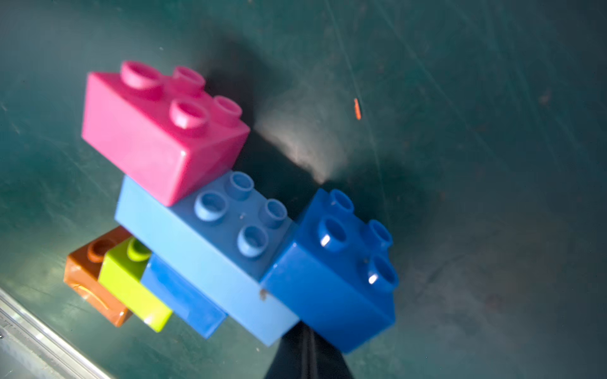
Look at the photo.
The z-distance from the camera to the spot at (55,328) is 7.8 inches.
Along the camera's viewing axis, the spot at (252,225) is 2.6 inches out.
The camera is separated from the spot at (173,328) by 5.6 inches.
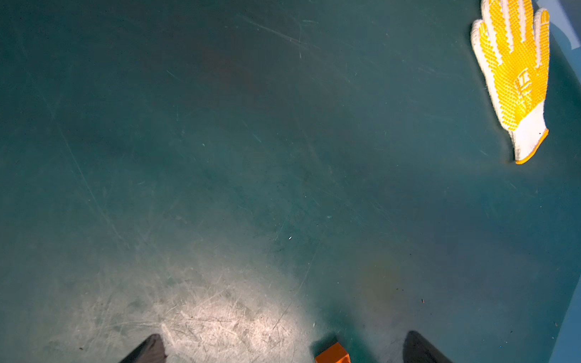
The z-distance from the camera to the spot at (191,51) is 6.7 inches.
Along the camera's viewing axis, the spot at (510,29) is 11.7 inches out.
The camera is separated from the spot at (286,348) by 9.1 inches.
